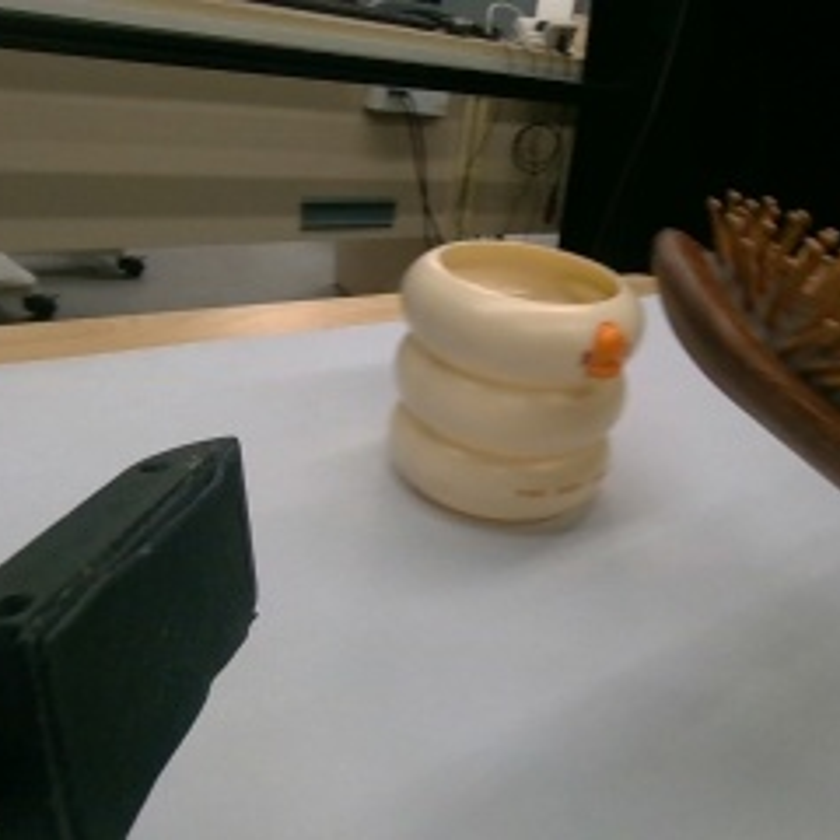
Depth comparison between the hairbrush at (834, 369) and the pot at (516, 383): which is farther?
the pot
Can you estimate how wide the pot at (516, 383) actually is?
9.4 centimeters
